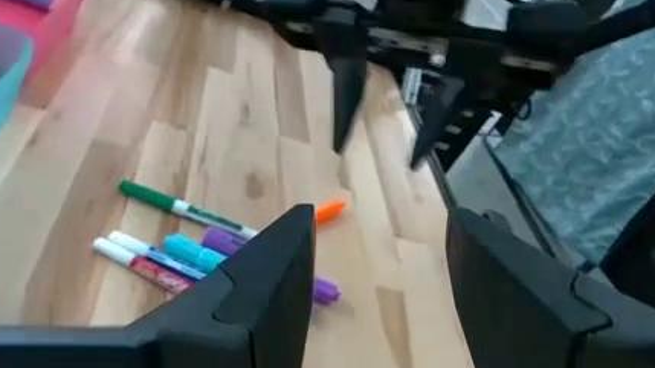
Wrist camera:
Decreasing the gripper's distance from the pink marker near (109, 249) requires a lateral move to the left.
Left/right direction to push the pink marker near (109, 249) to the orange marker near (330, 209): right.
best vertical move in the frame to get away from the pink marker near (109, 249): up
